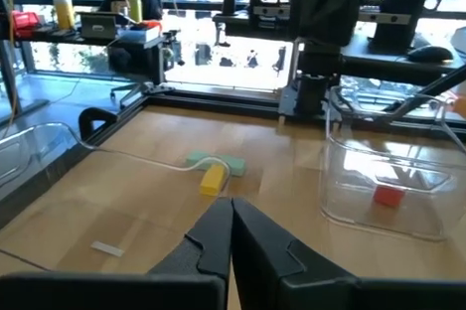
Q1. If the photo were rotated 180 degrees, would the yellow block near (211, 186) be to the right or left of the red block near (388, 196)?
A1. Right

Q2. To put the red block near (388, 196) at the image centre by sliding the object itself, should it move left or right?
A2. Left

